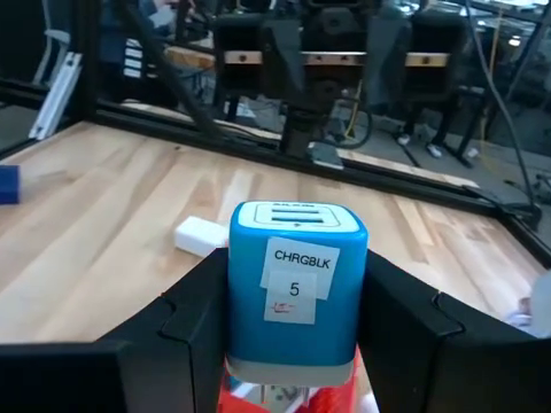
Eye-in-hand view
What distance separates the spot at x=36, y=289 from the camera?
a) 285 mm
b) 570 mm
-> a
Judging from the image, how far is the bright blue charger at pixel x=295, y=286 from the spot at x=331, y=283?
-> 8 mm.
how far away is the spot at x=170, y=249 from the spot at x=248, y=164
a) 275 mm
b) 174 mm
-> a
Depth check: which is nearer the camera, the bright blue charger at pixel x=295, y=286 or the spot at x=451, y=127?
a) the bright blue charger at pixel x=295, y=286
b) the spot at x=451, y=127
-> a
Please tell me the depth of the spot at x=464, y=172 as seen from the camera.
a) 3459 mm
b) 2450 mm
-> a
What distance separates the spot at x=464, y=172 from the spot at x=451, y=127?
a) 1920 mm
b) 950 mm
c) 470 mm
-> b
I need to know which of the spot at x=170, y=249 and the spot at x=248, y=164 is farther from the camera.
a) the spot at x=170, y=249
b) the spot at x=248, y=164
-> b
